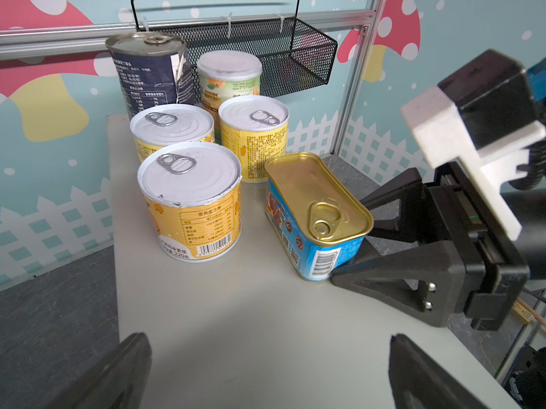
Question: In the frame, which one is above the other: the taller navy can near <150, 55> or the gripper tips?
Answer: The taller navy can near <150, 55>.

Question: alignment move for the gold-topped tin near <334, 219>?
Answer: Right 50 mm, then up 3 mm.

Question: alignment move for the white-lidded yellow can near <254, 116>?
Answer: Left 10 mm, then up 55 mm.

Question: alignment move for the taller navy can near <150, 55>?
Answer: Left 104 mm, then up 107 mm.

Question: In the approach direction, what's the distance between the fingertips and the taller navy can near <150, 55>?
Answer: 198 mm.

